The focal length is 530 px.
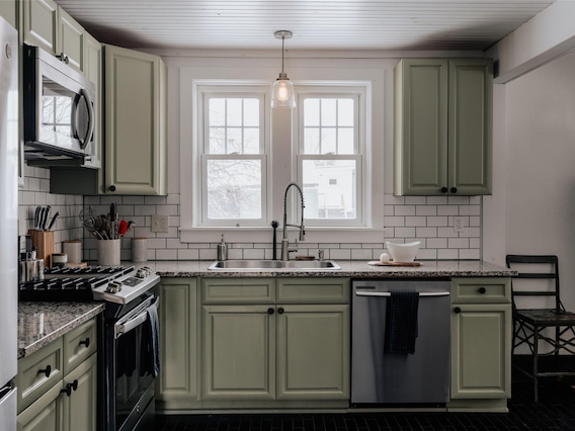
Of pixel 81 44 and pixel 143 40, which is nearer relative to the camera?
pixel 81 44

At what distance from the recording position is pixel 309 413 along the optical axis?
3.27 meters

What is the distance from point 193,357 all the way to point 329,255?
4.01ft

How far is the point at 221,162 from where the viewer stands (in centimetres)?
392

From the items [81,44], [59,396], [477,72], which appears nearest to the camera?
[59,396]

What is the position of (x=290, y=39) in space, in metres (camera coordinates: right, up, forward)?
(0.02, 1.19, 3.58)

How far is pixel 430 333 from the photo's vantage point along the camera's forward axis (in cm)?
320

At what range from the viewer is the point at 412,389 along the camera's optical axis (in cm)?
320

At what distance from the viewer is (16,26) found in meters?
2.23

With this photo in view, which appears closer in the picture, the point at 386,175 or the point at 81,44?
the point at 81,44

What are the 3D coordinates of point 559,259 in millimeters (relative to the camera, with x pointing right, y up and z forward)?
(2115, -343, 4117)

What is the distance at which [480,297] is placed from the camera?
127 inches

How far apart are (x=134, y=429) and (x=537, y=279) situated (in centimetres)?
312

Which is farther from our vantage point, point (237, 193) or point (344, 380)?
point (237, 193)

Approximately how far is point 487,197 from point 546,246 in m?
0.75

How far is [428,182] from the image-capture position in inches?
141

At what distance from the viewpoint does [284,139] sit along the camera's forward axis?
3.82 m

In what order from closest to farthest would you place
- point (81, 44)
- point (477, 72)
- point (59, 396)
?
point (59, 396), point (81, 44), point (477, 72)

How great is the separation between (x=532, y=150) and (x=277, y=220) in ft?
6.77

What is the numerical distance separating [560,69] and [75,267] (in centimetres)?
377

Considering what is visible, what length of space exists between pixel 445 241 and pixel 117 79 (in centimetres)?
252

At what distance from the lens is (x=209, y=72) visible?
3767mm

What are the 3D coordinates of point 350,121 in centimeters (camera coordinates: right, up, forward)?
(47, 70, 397)
